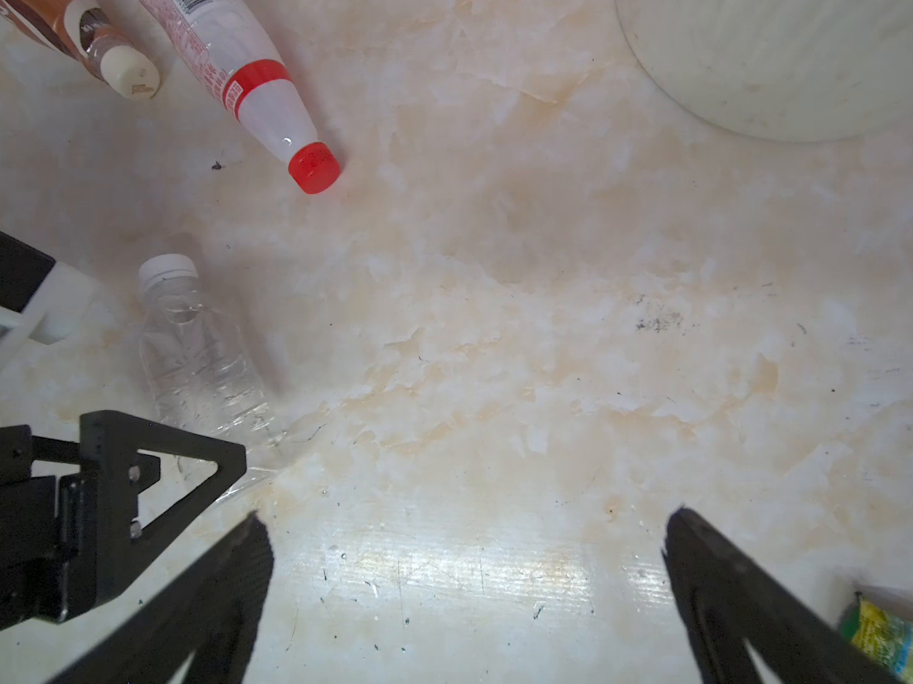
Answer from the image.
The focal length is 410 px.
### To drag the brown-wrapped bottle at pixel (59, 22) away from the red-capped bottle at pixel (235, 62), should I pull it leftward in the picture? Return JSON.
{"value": "yes"}

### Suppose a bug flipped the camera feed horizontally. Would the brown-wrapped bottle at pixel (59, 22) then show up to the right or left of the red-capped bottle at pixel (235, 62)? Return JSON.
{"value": "right"}

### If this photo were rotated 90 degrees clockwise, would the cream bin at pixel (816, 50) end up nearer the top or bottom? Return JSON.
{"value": "bottom"}

